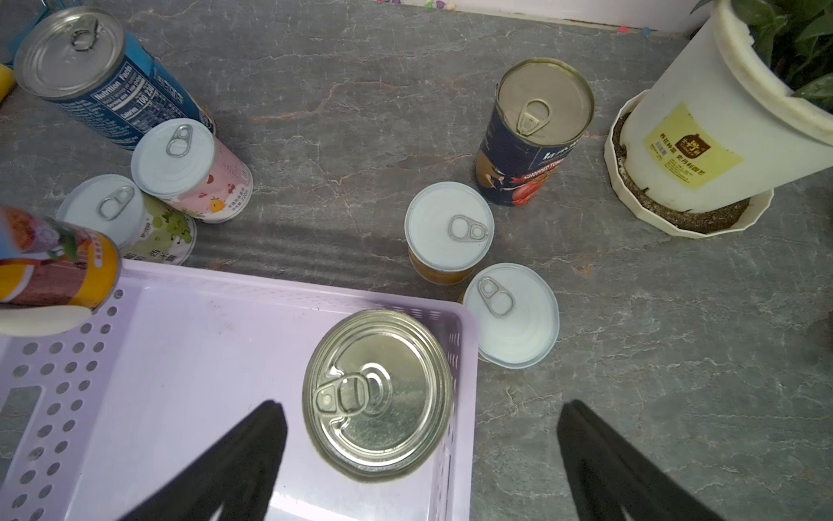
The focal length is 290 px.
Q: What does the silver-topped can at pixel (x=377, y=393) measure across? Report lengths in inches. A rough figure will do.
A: Something like 3 in.
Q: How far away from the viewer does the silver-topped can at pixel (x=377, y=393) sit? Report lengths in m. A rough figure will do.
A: Depth: 0.17 m.
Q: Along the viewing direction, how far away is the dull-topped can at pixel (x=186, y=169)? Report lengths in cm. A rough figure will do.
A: That's 26 cm.
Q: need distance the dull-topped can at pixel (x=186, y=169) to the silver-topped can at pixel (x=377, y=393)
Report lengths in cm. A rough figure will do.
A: About 25 cm apart.
